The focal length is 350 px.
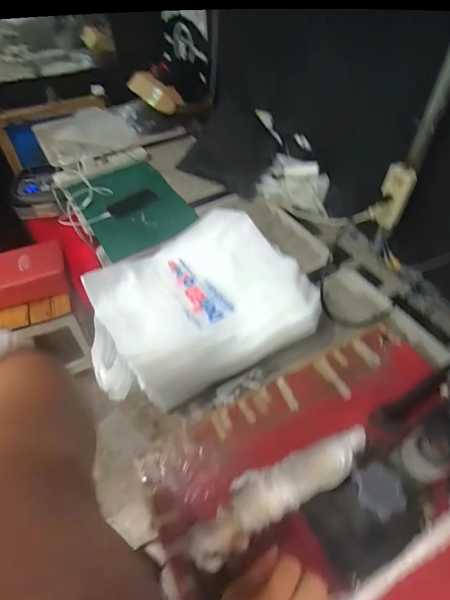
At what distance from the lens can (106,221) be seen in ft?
3.655

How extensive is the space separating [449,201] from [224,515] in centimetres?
72.7

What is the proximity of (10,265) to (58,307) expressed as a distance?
0.737 feet

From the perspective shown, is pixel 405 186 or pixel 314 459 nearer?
pixel 314 459

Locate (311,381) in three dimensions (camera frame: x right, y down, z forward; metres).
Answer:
(0.136, 0.128, 0.559)

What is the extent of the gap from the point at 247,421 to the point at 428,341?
500 mm

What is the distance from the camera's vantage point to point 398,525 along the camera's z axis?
1.326ft

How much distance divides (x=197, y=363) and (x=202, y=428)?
0.165 meters

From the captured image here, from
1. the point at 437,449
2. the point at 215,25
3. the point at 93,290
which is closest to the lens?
the point at 437,449

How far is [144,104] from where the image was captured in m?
1.393

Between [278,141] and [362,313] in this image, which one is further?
[278,141]

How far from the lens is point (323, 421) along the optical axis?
1.653 ft

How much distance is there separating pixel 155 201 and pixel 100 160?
1.057 ft

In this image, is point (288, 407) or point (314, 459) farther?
point (288, 407)

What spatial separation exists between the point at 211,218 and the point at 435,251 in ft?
1.670

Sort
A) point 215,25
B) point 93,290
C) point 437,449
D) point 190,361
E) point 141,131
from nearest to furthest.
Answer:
point 437,449 → point 190,361 → point 93,290 → point 215,25 → point 141,131

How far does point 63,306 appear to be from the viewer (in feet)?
4.250

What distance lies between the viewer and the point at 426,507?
403mm

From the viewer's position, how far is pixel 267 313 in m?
0.720

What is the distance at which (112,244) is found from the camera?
1226 mm

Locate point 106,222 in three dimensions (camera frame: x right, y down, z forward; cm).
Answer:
(-37.4, -24.5, 111.7)

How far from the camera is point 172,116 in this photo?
4.781ft

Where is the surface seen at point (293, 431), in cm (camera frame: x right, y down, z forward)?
(9.6, 18.5, 50.0)
